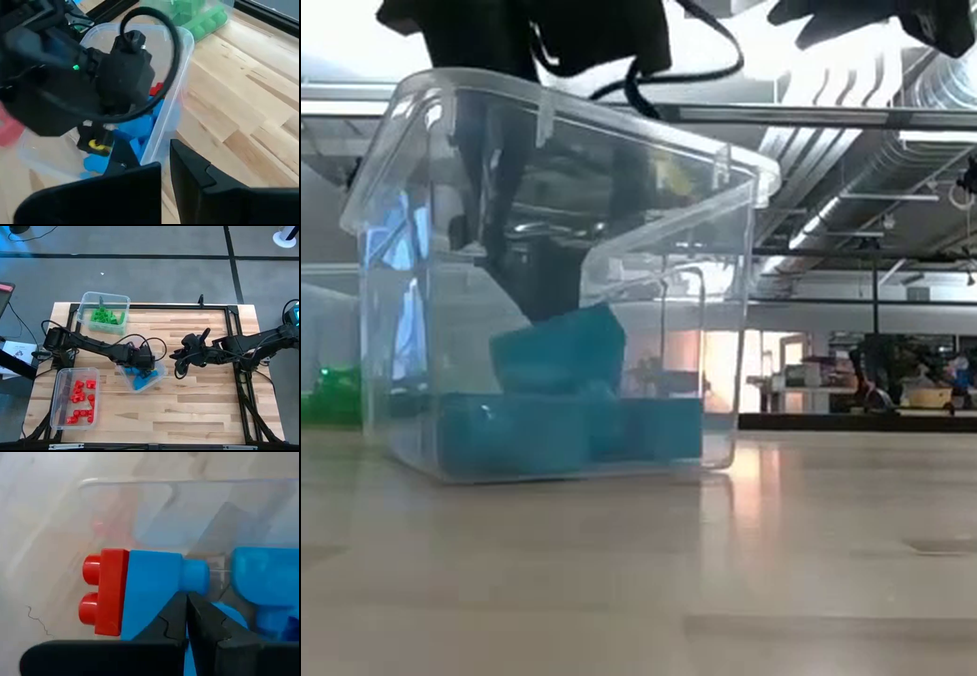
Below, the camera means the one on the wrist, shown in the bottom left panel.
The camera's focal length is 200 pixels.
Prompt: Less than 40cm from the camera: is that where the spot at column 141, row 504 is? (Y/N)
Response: Y

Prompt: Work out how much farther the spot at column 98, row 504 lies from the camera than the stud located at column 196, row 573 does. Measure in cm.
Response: 6.4cm

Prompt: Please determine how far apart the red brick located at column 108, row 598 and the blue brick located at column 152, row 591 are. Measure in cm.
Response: 3.2cm

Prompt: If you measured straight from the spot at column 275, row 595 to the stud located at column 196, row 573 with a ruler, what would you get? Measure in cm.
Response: 5.4cm

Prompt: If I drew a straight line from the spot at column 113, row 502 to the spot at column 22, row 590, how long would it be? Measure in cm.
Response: 12.4cm

